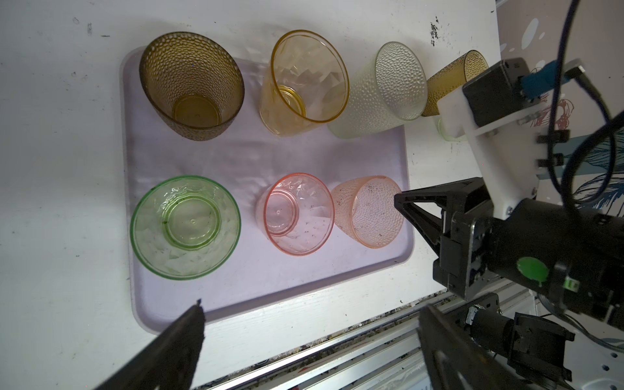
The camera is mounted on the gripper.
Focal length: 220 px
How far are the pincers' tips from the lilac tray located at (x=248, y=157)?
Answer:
About 207 millimeters
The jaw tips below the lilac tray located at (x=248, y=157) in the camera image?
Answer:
Yes
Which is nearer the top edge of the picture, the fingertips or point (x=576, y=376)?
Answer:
The fingertips
